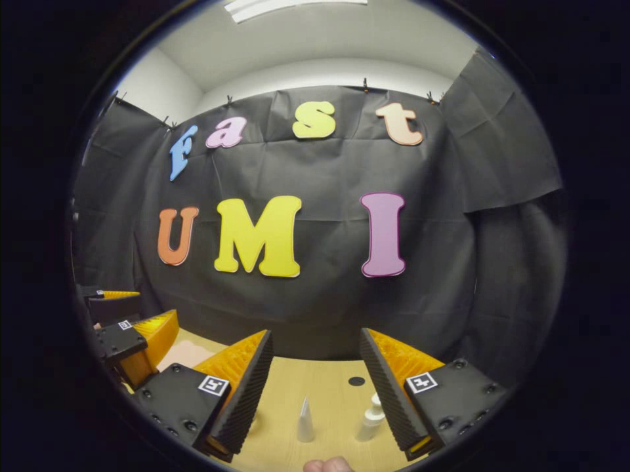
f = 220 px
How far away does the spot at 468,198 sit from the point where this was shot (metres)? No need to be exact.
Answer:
approximately 0.79 m
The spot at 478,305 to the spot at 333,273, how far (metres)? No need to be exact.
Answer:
approximately 0.67 m
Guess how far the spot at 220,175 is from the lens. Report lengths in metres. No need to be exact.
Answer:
approximately 0.91 m
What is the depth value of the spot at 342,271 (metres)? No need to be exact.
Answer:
approximately 0.75 m
